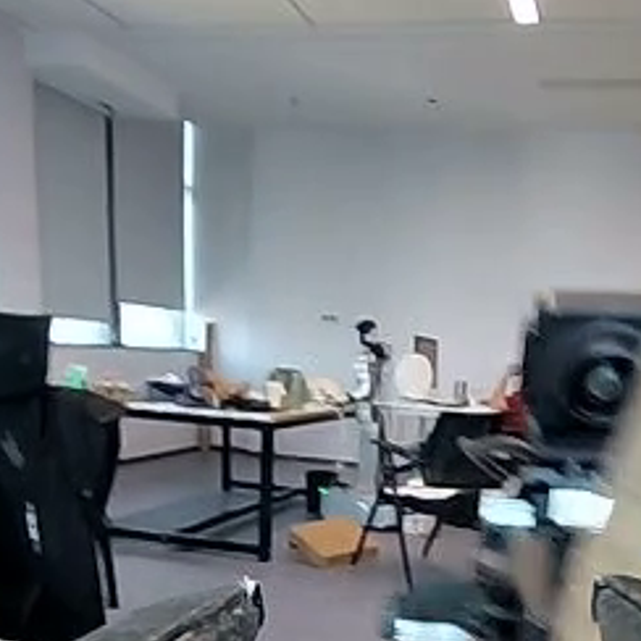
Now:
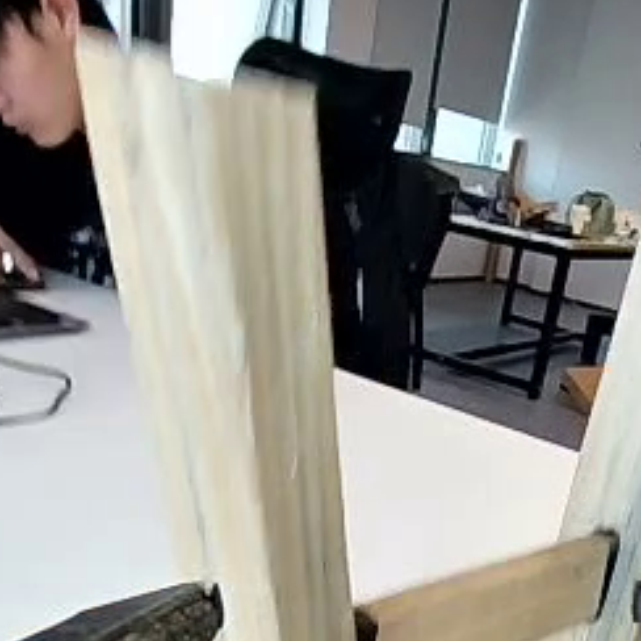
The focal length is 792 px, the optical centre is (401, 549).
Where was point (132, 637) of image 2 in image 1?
on the gripper
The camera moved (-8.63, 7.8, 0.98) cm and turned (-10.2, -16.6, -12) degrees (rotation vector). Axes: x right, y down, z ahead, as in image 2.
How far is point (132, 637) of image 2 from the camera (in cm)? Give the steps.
In image 1: it moves with the camera, so can't triangulate
Depth by eye ≈ 7.9 cm
